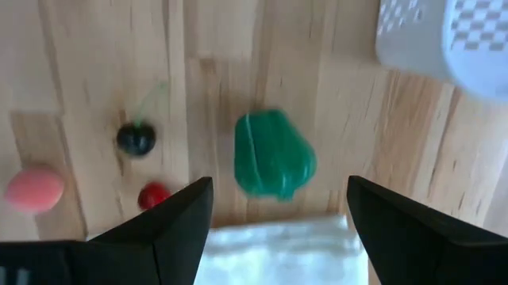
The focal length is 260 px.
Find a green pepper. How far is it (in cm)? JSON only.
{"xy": [273, 154], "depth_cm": 14.8}
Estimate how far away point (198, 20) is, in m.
0.162
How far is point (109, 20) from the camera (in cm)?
16.5
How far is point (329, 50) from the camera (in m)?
0.163
